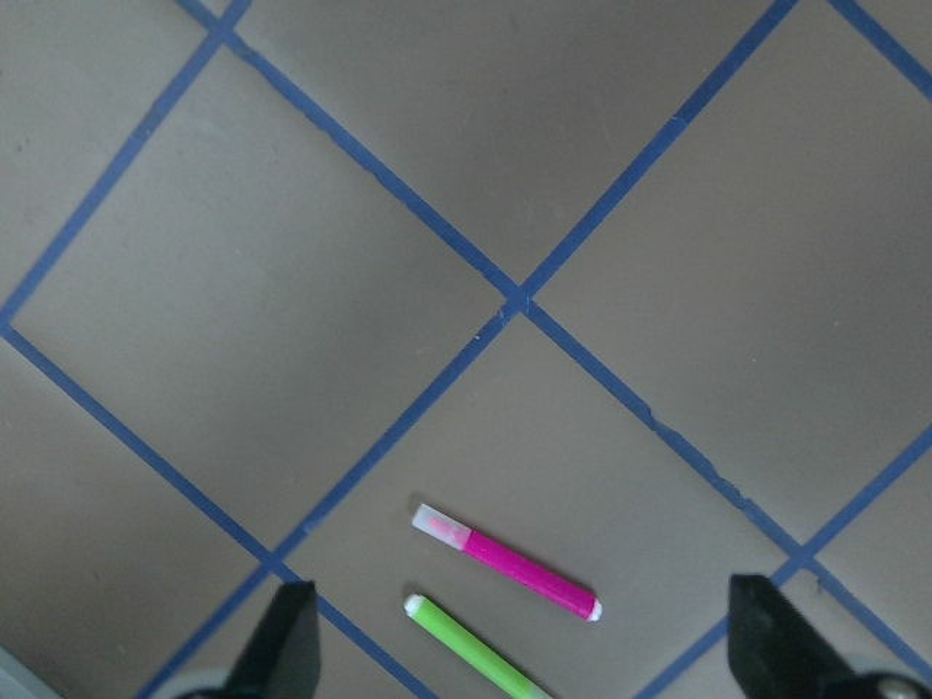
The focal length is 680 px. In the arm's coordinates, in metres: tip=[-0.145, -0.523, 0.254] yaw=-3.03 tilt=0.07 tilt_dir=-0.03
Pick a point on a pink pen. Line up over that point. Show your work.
Pink pen: pixel (551, 586)
Going straight down, the gripper lands at: (518, 399)
Error right in the image ≈ 0.019 m
Error up in the image ≈ -0.118 m
Image right, in the arm's axes = (cos(yaw), sin(yaw)) = (cos(-3.03), sin(-3.03)) = (-0.994, -0.111)
Image up, in the arm's axes = (-sin(yaw), cos(yaw)) = (0.111, -0.994)
Move = error right · image right + error up · image up = 0.019 · (-0.994, -0.111) + (-0.118) · (0.111, -0.994) = (-0.032, 0.115) m
Goal = tip + move = (-0.145, -0.523) + (-0.032, 0.115) = (-0.177, -0.408) m
Length of the move = √((-0.032)² + 0.115²) = 0.119 m
Lined up already (within 0.02 m)? 0.119 ≥ 0.02, so no
